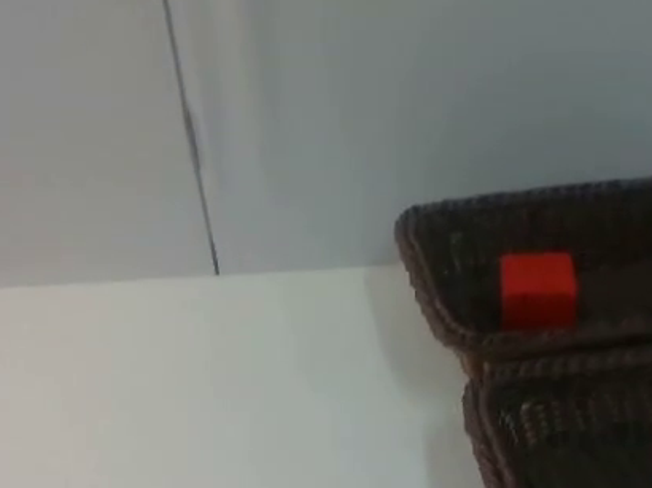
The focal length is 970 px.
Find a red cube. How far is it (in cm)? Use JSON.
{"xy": [539, 280], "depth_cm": 66.9}
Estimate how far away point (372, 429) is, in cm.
65.0
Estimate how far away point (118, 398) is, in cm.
67.5
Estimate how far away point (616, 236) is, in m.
0.784
